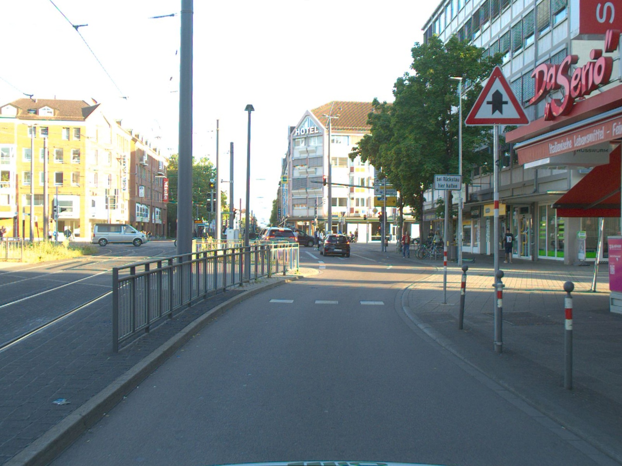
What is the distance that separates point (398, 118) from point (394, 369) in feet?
88.9

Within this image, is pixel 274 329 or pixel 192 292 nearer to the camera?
pixel 274 329

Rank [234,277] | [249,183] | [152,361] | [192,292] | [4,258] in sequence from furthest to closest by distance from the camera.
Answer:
[4,258], [249,183], [234,277], [192,292], [152,361]

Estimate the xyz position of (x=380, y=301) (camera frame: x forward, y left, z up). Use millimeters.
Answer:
(14125, -1567, -1471)

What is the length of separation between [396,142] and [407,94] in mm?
5962

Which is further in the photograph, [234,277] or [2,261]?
[2,261]

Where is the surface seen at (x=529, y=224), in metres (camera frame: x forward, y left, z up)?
(34.80, -12.08, 0.43)

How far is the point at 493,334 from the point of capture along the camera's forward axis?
28.6 ft

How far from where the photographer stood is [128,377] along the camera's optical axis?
20.1 feet

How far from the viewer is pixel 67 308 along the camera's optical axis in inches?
464

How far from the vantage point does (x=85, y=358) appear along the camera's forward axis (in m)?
7.08

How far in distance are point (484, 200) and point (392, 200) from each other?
679 inches

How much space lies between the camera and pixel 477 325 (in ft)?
34.0

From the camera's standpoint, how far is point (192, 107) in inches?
546

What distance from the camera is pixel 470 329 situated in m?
10.1

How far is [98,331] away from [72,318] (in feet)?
5.17

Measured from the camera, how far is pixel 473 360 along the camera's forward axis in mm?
7659

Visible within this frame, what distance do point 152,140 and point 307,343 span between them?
893 inches

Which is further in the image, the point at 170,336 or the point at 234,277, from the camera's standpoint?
the point at 234,277

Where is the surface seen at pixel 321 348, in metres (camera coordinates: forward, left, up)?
(8.51, -0.14, -1.49)

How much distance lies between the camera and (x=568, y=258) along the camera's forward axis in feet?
97.8

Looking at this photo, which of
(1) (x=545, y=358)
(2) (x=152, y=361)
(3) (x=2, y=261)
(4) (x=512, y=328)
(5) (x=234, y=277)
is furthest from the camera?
(3) (x=2, y=261)

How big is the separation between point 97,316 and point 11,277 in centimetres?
1035
